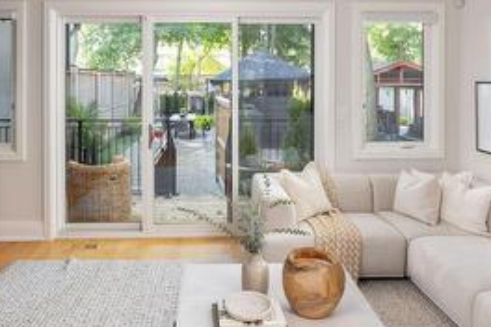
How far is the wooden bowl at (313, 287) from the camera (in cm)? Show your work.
Edge pixels: (313, 247), (313, 319)
Actual span ≈ 32.3 cm
Apparent span = 319 - 247 = 72 px
Focal length ≈ 480 px
Distance = focal length * actual span / apparent span = 480 * 32.3 / 72 = 215.3 cm
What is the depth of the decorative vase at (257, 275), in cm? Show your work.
Edge pixels: (255, 253), (255, 292)
Actual span ≈ 18.9 cm
Apparent span = 292 - 253 = 39 px
Distance = focal length * actual span / apparent span = 480 * 18.9 / 39 = 232.6 cm
